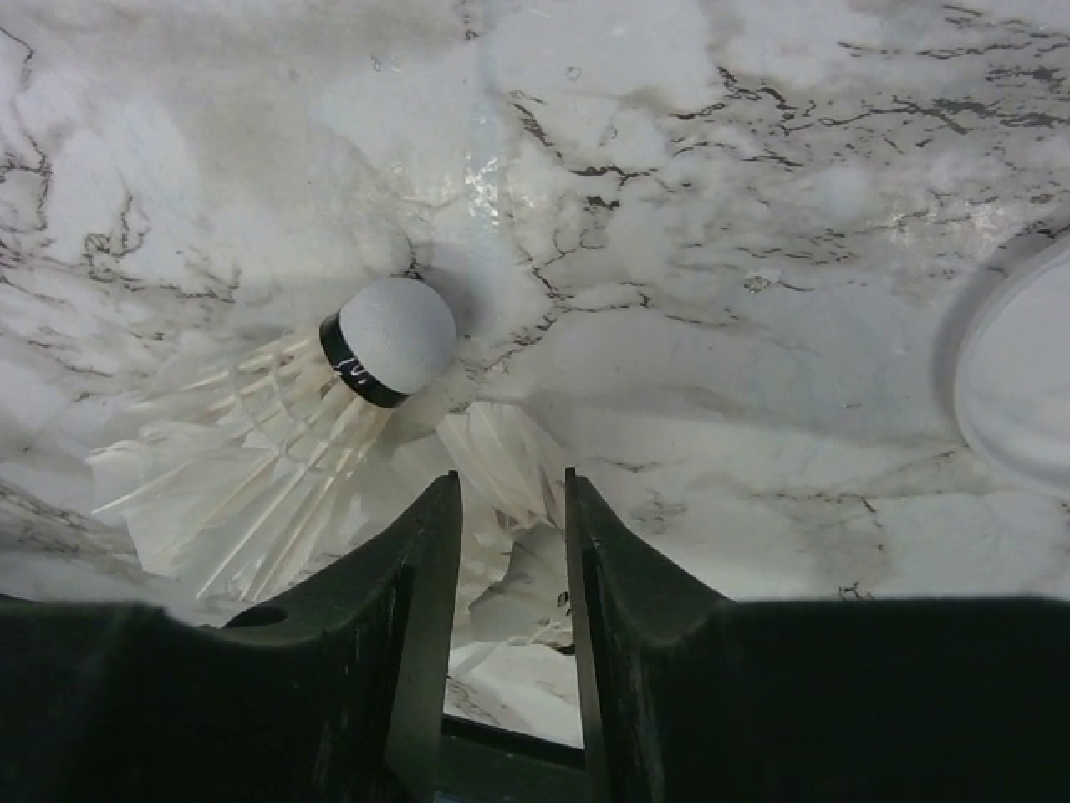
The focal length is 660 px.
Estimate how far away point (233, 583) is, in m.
0.154
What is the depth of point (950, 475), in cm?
15.5
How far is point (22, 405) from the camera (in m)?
0.231
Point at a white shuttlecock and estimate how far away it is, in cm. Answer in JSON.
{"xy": [231, 489], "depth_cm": 14.8}
